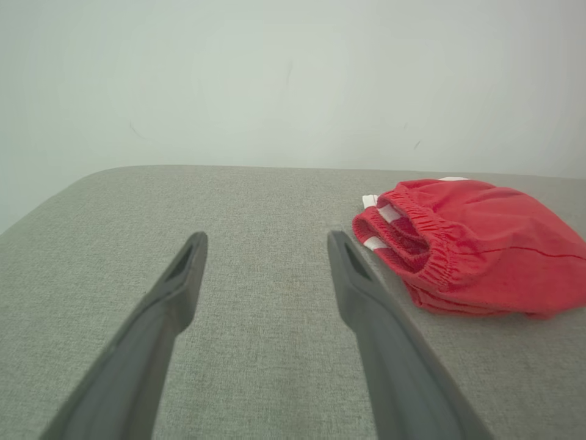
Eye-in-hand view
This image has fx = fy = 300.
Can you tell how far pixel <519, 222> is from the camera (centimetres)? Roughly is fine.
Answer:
Roughly 22 cm.
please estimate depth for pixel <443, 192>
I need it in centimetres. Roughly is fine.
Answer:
The camera is 29 cm from pixel <443, 192>.
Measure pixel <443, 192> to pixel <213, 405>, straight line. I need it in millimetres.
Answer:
Somewhere around 264 mm.
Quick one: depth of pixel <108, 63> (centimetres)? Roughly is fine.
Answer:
Approximately 53 cm.
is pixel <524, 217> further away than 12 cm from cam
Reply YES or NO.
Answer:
YES
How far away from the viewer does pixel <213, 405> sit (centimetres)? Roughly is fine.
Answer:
The camera is 17 cm from pixel <213, 405>.
